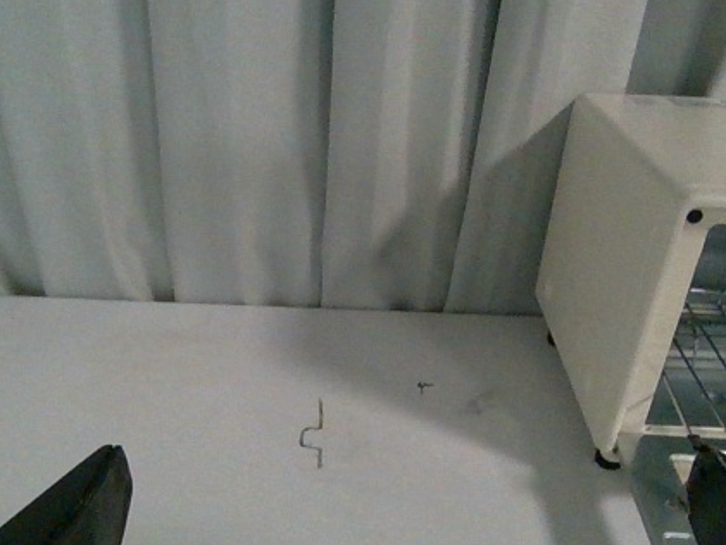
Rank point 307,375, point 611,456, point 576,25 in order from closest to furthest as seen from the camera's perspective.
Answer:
point 611,456 < point 576,25 < point 307,375

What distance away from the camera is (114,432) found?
46.7 centimetres

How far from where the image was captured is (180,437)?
1.535 feet

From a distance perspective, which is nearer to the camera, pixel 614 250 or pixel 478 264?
pixel 614 250

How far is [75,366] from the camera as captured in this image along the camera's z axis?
525mm

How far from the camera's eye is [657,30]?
0.502 m

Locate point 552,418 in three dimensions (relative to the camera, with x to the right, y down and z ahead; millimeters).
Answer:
(139, 107, 506)

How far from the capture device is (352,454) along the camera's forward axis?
46.2cm

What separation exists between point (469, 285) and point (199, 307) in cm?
24.1

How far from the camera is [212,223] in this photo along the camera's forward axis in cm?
56.6

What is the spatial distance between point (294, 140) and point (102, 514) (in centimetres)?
46.3

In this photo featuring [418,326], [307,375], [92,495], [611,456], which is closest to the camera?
[92,495]

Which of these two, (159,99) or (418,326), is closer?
(159,99)

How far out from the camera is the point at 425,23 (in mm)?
482

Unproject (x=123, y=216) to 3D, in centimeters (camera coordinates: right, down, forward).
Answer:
(-19.9, -4.6, 56.4)

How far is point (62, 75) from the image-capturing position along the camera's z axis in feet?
1.610

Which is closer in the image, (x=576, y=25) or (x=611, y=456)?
(x=611, y=456)

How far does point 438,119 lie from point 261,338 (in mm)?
228

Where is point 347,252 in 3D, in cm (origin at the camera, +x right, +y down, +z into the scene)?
(-1.4, -1.6, 58.0)

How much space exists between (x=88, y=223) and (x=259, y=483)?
0.270 m

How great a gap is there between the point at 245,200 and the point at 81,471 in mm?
479

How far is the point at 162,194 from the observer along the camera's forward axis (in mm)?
557

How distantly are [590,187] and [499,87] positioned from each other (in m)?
0.098
